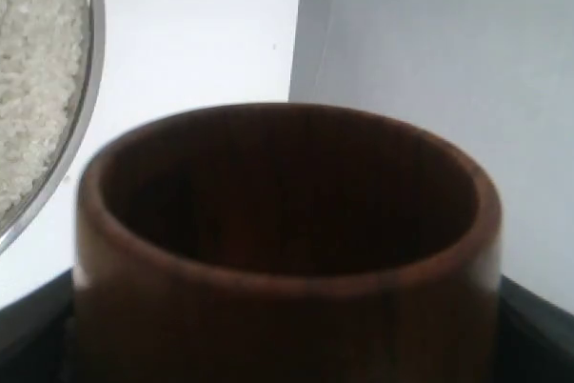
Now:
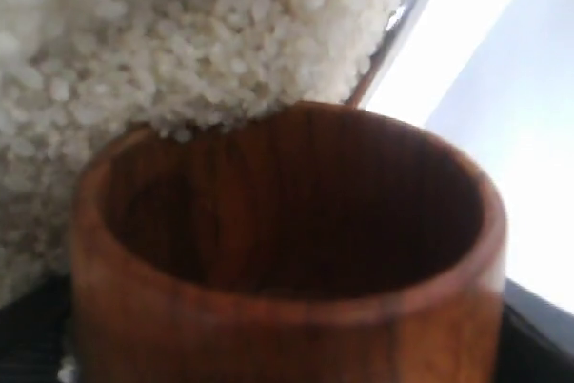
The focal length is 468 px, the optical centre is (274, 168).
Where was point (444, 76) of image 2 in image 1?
[269, 25]
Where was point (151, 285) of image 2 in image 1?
on the gripper
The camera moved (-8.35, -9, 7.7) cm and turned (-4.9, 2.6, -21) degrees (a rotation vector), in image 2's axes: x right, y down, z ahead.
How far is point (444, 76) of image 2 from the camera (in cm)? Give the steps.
Same point in image 1: (269, 25)
Lens distortion: small
Corrected for the turn = (269, 25) rotated by (4.9, -2.6, 21) degrees = (308, -15)
Disparity in x = 308 - 444 = -136 px
Pixels from centre = 308 - 274 = 34 px
Depth = (focal length * move right - pixels from centre * move ahead) / disparity = (468 * (-8.35) - 34 * 7.7) / (-136) = (-3907.8 - 261.8) / (-136) = -4169.6 / (-136) = 30.7 cm
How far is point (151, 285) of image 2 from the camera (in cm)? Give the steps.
Same point in image 1: it moves with the camera, so can't triangulate
Depth by eye ≈ 6.0 cm
